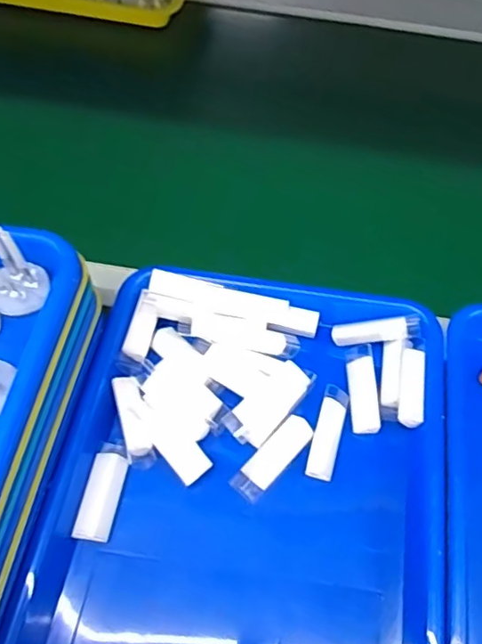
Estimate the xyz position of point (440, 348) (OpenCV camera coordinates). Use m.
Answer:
(0.149, 0.020, 0.393)

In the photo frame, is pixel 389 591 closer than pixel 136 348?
Yes

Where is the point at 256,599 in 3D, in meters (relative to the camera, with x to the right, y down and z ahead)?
(0.010, 0.179, 0.342)

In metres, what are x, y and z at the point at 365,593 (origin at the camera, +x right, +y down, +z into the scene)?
(0.079, 0.173, 0.332)

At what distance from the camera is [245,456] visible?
0.371 metres

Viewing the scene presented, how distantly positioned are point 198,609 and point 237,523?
0.057 m

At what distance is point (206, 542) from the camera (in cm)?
35.5

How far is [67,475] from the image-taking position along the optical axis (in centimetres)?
35.6

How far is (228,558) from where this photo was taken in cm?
35.2

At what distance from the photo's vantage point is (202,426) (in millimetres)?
376

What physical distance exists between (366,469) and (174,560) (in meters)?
0.142

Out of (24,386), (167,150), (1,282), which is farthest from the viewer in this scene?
(167,150)

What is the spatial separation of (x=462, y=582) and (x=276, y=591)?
0.383 feet

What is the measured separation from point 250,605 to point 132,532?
90 millimetres

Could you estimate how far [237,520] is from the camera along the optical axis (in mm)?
359

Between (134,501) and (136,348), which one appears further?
(136,348)

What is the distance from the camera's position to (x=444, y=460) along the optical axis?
0.347m

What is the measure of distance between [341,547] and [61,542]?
0.582 ft

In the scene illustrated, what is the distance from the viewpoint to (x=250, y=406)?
1.236ft

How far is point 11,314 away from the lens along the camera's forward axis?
0.367 m

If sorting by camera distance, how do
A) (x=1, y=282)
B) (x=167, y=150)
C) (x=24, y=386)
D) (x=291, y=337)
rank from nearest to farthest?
(x=24, y=386) → (x=1, y=282) → (x=291, y=337) → (x=167, y=150)

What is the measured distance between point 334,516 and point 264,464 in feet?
0.192

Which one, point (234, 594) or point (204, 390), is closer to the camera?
point (234, 594)
